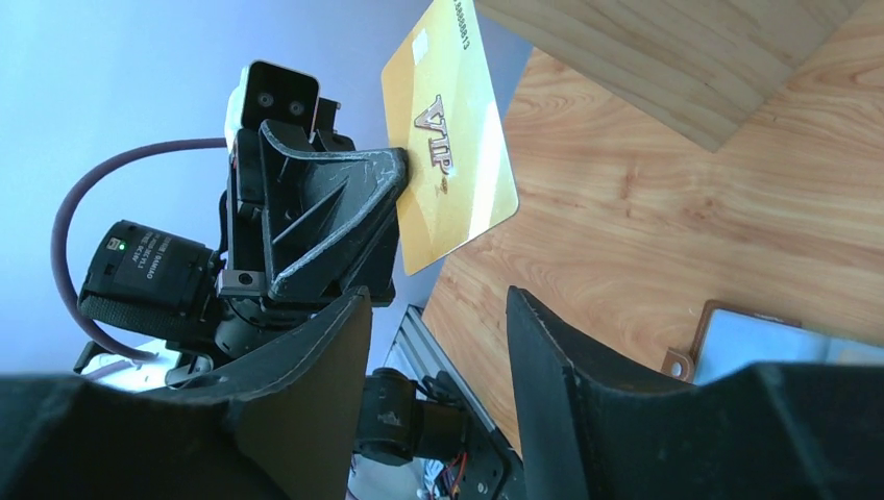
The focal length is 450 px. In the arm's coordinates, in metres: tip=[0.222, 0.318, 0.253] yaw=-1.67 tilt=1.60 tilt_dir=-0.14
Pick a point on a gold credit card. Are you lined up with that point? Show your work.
Gold credit card: at (459, 200)
Spot straight below the gripper: (823, 433)
Error right in the picture ≈ 0.037 m (as if seen from straight overhead; perspective puts the point's pixel left of the landing spot)
Error up in the picture ≈ 0.010 m
Picture right, in the arm's axes = (cos(yaw), sin(yaw)) = (cos(-1.67), sin(-1.67)) = (-0.099, -0.995)
Picture up, in the arm's axes = (-sin(yaw), cos(yaw)) = (0.995, -0.099)
Move = error right * picture right + error up * picture up = 0.037 * (-0.099, -0.995) + 0.010 * (0.995, -0.099) = (0.006, -0.038) m
Goal = tip + move = (0.222, 0.318) + (0.006, -0.038) = (0.228, 0.280) m
Length of the move = sqrt(0.006^2 + (-0.038)^2) = 0.038 m
Lined up (within 0.02 m)? 0.038 >= 0.02, so no
